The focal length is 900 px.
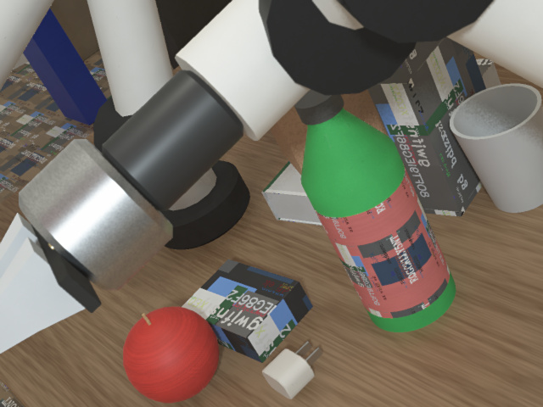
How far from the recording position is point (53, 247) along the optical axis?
0.381m

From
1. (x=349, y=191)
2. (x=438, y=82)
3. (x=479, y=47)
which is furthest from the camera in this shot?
(x=438, y=82)

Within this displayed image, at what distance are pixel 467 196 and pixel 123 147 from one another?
1.300 ft

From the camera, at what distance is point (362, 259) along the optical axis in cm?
61.1

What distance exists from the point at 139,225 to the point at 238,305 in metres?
0.327

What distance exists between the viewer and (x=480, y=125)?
27.77 inches

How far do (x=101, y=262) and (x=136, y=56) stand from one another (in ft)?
1.425

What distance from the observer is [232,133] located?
40.3 centimetres

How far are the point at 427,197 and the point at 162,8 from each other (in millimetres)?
1999

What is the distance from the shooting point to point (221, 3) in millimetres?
2707

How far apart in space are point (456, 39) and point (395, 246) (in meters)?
0.245

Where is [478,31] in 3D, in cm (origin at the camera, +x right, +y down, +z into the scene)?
(8.4, -7.0, 36.6)

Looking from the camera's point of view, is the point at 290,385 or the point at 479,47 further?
the point at 290,385

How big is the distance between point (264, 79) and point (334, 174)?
0.193 metres

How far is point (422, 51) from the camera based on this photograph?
2.174 ft

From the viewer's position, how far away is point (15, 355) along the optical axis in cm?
84.0

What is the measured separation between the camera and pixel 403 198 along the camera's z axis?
1.952 ft

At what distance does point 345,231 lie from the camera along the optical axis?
59.9cm

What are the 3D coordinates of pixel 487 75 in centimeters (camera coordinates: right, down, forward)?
(19.5, -11.6, 81.6)

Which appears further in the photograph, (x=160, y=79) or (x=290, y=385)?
(x=160, y=79)

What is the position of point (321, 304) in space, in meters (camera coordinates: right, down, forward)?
(0.039, 0.080, 0.709)

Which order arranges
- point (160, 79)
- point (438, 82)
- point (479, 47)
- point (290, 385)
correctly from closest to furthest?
point (479, 47)
point (290, 385)
point (438, 82)
point (160, 79)
